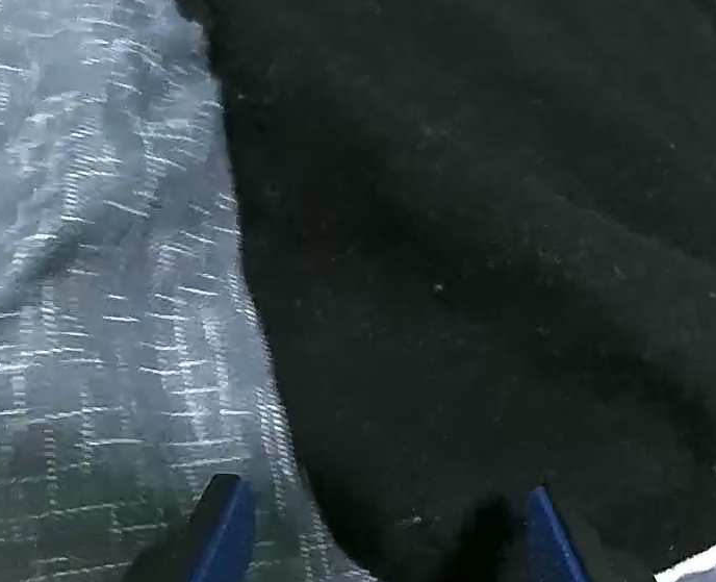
Input: Is it pixel (534, 155) or pixel (46, 159) that's closer to the camera? Reply in plain English.
Output: Pixel (46, 159) is nearer.
Input: Order pixel (558, 57) and pixel (148, 220) by distance to the camera: which is closest? Reply in plain English.
Output: Pixel (148, 220), I think.
Input: Distance from camera: which is greater, pixel (596, 128) or pixel (272, 405)? Reply in plain English.
Output: Pixel (596, 128) is the more distant one.
Input: What's the 3D distance pixel (596, 128) to pixel (272, 405)? Reply in plain English.
Output: Roughly 16.4 cm.
Input: Pixel (46, 159) from pixel (148, 220), distance? Reply in plain English.
Output: 3.2 cm or so.
